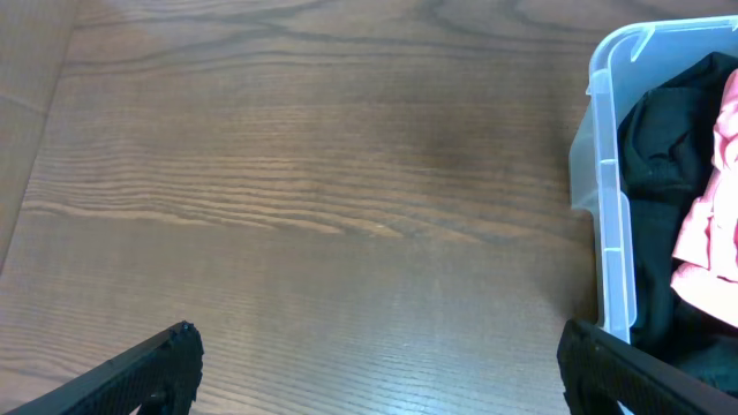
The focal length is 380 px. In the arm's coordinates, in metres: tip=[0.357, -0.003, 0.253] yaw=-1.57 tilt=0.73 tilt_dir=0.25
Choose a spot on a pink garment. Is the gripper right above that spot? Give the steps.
Pink garment: at (706, 277)
Where the gripper would land: (430, 313)
Offset right in the image ~ 0.174 m
Offset up in the image ~ 0.027 m
Image right, in the arm's axes = (cos(yaw), sin(yaw)) = (cos(-1.57), sin(-1.57)) = (0.001, -1.000)
Image up, in the arm's axes = (-sin(yaw), cos(yaw)) = (1.000, 0.001)
Move = offset right * image right + offset up * image up = 0.174 * (0.001, -1.000) + 0.027 * (1.000, 0.001) = (0.027, -0.174) m
New position = tip + move = (0.357, -0.003) + (0.027, -0.174) = (0.384, -0.177) m
Length of the move = sqrt(0.027**2 + (-0.174)**2) = 0.176 m
Lined up (within 0.02 m)? 0.176 >= 0.02, so no
